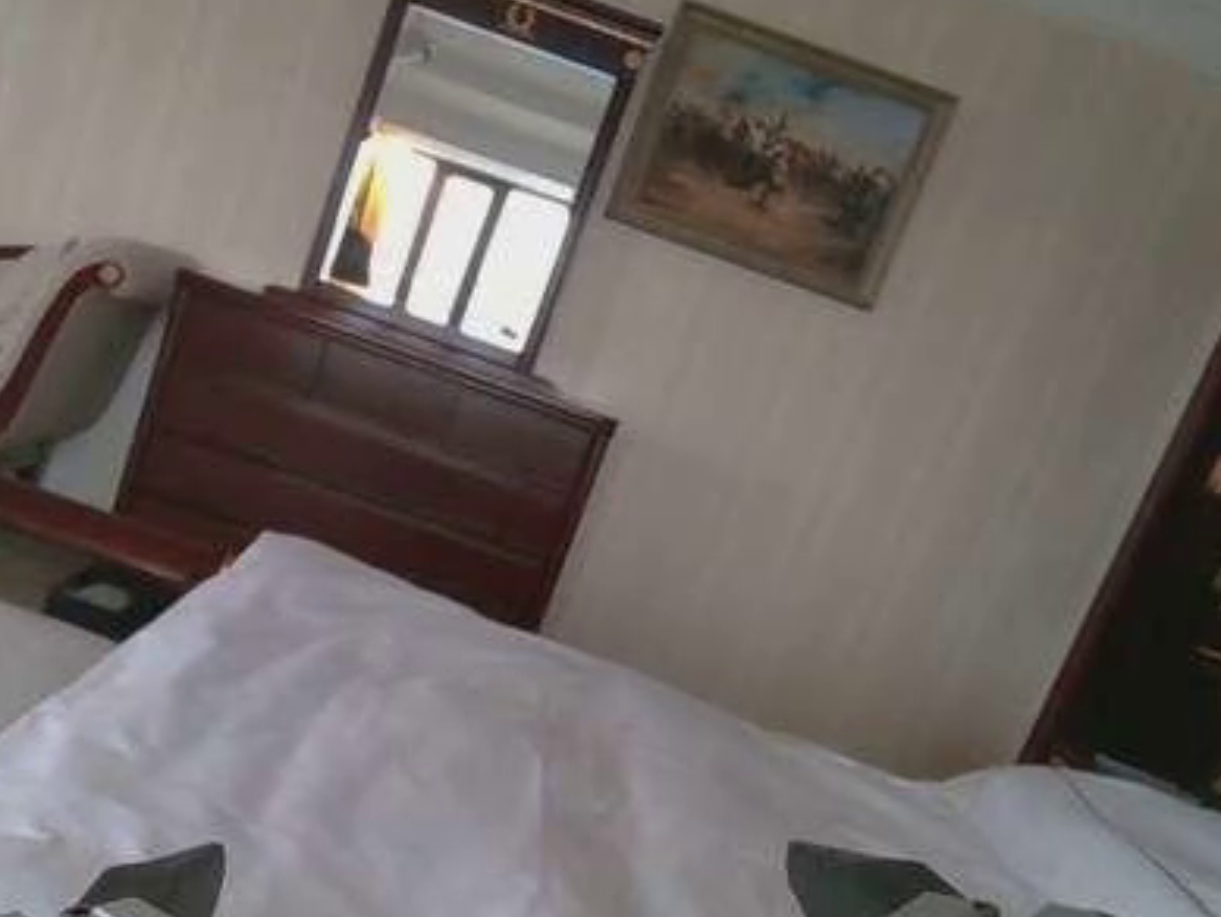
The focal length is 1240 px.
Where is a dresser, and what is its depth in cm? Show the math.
Location: (359, 447)
Opposite edges: (153, 383), (583, 512)
Size in pixels = sqrt((583 - 153)^2 + (512 - 383)^2) = 449 px
Real size: about 115.7 cm
Distance = focal length * real size / size in pixels = 1240 * 115.7 / 449 = 319.5 cm
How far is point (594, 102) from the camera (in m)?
3.414
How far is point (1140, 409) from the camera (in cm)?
357.2
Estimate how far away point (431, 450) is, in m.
3.191
